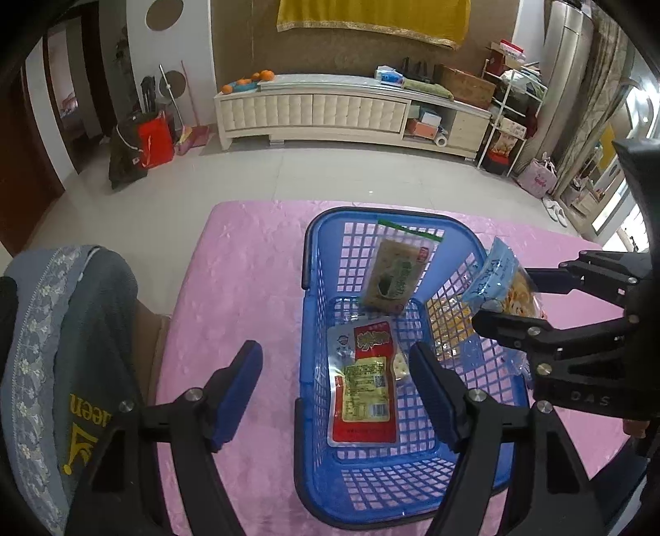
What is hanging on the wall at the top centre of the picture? A yellow cloth
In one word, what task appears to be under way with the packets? Packing
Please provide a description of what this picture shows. Black gripper arms are positioned around a blue plastic basket containing food packets on a pink-covered table, with a long white cabinet and assorted household items in the room beyond.
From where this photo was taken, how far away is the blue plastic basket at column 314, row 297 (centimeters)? 18.7 centimeters
